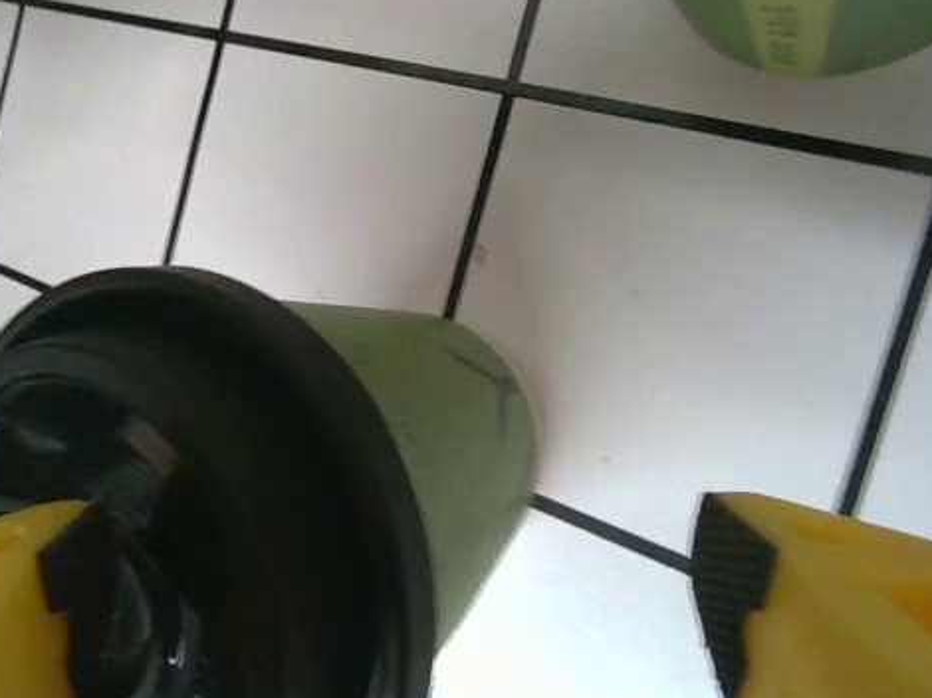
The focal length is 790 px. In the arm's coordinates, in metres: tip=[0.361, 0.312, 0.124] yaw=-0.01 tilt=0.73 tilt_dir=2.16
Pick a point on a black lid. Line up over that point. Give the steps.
Black lid: pixel (276, 518)
Spot straight below the gripper: (604, 435)
Error right in the picture: about -0.013 m
Error up in the picture: about 0.003 m
Picture right, in the arm's axes = (cos(yaw), sin(yaw)) = (cos(-0.01), sin(-0.01)) = (1.000, -0.010)
Picture up, in the arm's axes = (-sin(yaw), cos(yaw)) = (0.010, 1.000)
Move = error right * picture right + error up * picture up = -0.013 * (1.000, -0.010) + 0.003 * (0.010, 1.000) = (-0.013, 0.003) m
Target = tip + move = (0.361, 0.312) + (-0.013, 0.003) = (0.348, 0.315) m
Length of the move = sqrt((-0.013)^2 + 0.003^2) = 0.013 m
Lined up to begin with (within 0.02 m)? 0.013 < 0.02, so yes
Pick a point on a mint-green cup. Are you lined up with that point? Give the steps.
Mint-green cup: pixel (857, 22)
Spot straight below the gripper: (604, 435)
Error right in the picture: about 0.055 m
Error up in the picture: about 0.071 m
Picture right, in the arm's axes = (cos(yaw), sin(yaw)) = (cos(-0.01), sin(-0.01)) = (1.000, -0.010)
Picture up, in the arm's axes = (-sin(yaw), cos(yaw)) = (0.010, 1.000)
Move = error right * picture right + error up * picture up = 0.055 * (1.000, -0.010) + 0.071 * (0.010, 1.000) = (0.056, 0.070) m
Target = tip + move = (0.361, 0.312) + (0.056, 0.070) = (0.417, 0.382) m
Length of the move = sqrt(0.056^2 + 0.070^2) = 0.090 m
Lined up (within 0.02 m)? 0.090 >= 0.02, so no
